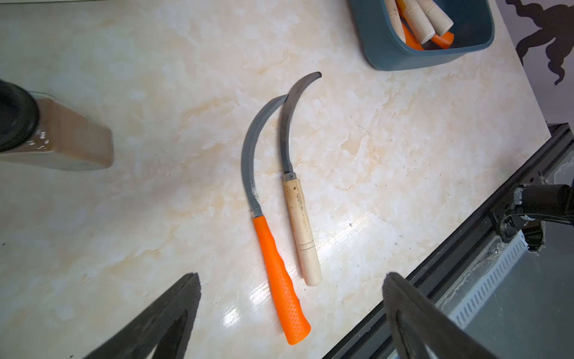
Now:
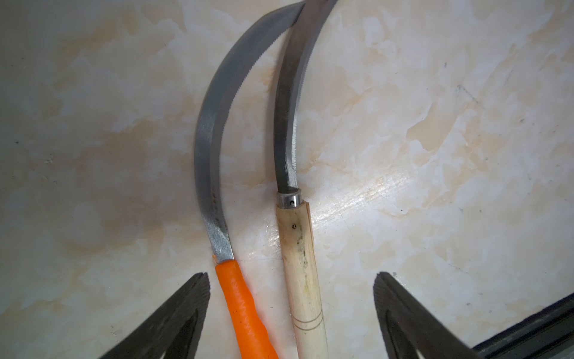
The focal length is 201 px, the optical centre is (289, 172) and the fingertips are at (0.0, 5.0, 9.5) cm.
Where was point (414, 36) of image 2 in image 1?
[335, 106]
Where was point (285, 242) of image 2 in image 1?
[290, 198]
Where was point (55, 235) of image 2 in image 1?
[165, 206]
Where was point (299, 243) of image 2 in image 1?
[298, 197]
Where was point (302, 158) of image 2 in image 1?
[293, 160]
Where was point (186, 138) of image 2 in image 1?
[237, 151]
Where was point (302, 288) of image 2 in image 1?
[301, 222]
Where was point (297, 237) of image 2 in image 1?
[296, 194]
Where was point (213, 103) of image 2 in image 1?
[250, 135]
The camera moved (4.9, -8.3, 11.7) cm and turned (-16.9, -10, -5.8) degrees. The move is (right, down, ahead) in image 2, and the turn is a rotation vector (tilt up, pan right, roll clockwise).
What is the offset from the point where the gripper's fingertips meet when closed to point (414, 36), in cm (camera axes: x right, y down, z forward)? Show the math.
In image 1: (335, 106)
Lens distortion: small, but non-square pixels can throw off triangulation
Estimated depth: about 13.4 cm
Right of the camera: about 8.4 cm
Down from the camera: about -8.5 cm
From the fingertips = (right, down, depth) - fingertips = (8.4, -8.5, 13.4) - (0.0, 5.0, 9.5) = (8.4, -13.5, 3.9) cm
Is that point where the fingertips would close? no
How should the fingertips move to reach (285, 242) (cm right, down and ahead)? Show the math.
In image 1: (290, 198)
Lens distortion: small
With the camera's turn undone = (290, 198) rotated by (16.9, 10, 5.8) degrees = (326, 140)
Disparity in y = 140 - 242 = -102 px
Pixels from centre = 140 - 172 = -32 px
Depth = (focal length * move down - pixels from centre * move ahead) / disparity = (201 * (-8.3) - (-32) * 11.7) / (-102) = (-1668.3 - (-374.4)) / (-102) = -1293.9 / (-102) = 12.7 cm
Right of the camera: about -0.2 cm
Down from the camera: about 4.2 cm
From the fingertips = (right, down, depth) - fingertips = (-0.2, 4.2, 12.7) - (0.0, 5.0, 9.5) = (-0.2, -0.8, 3.2) cm
Is that point where the fingertips would close? no
